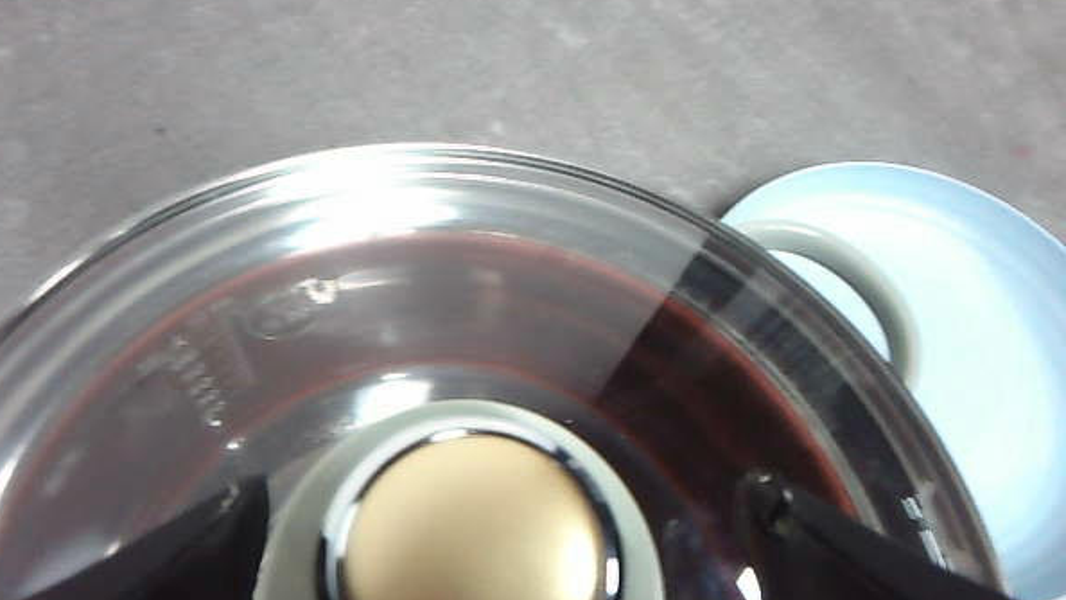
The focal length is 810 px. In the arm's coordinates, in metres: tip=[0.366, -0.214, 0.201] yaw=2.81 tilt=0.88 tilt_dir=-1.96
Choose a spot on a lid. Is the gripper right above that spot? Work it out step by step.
Lid: at (341, 313)
Going straight down, the gripper lands at: (504, 498)
Offset right in the picture ≈ -0.042 m
Offset up in the picture ≈ 0.079 m
Picture right, in the arm's axes = (cos(yaw), sin(yaw)) = (cos(2.81), sin(2.81)) = (-0.946, 0.326)
Picture up, in the arm's axes = (-sin(yaw), cos(yaw)) = (-0.326, -0.946)
Move = offset right × picture right + offset up × picture up = -0.042 × (-0.946, 0.326) + 0.079 × (-0.326, -0.946) = (0.014, -0.088) m
Goal = tip + move = (0.366, -0.214) + (0.014, -0.088) = (0.380, -0.302) m
Length of the move = √(0.014² + (-0.088)²) = 0.089 m
Lined up (within 0.02 m)? 0.089 ≥ 0.02, so no
